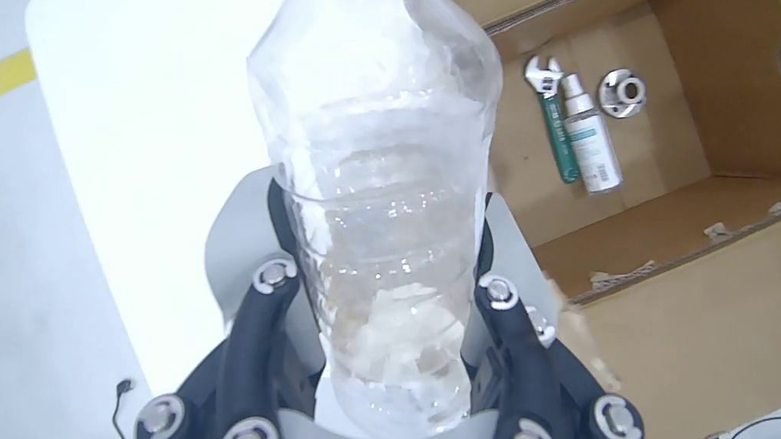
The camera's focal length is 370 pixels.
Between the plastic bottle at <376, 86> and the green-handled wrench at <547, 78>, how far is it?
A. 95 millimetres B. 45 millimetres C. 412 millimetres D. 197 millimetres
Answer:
C. 412 millimetres
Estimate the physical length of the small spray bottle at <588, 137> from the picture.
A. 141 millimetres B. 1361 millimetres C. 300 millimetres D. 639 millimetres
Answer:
A. 141 millimetres
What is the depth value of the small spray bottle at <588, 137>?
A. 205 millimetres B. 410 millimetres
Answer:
B. 410 millimetres
